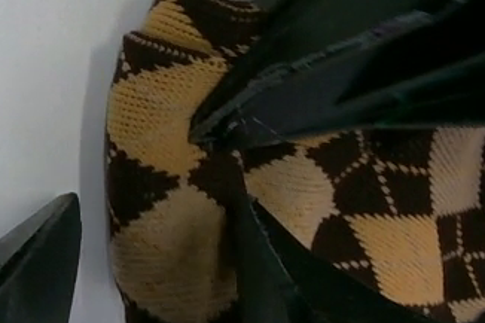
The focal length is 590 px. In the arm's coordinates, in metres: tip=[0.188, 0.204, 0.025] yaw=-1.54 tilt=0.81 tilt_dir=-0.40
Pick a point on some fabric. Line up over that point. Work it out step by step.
Fabric: pixel (442, 218)
Where the gripper would land: (155, 209)
Error right in the image ≈ 0.108 m
Error up in the image ≈ -0.016 m
Image right, in the arm's axes = (cos(yaw), sin(yaw)) = (cos(-1.54), sin(-1.54)) = (0.031, -1.000)
Image up, in the arm's axes = (-sin(yaw), cos(yaw)) = (1.000, 0.031)
Move = error right × image right + error up × image up = 0.108 × (0.031, -1.000) + (-0.016) × (1.000, 0.031) = (-0.013, -0.108) m
Target = tip + move = (0.188, 0.204) + (-0.013, -0.108) = (0.175, 0.096) m
Distance to move = √((-0.013)² + (-0.108)²) = 0.109 m
Already lined up (within 0.02 m)? 0.109 ≥ 0.02, so no
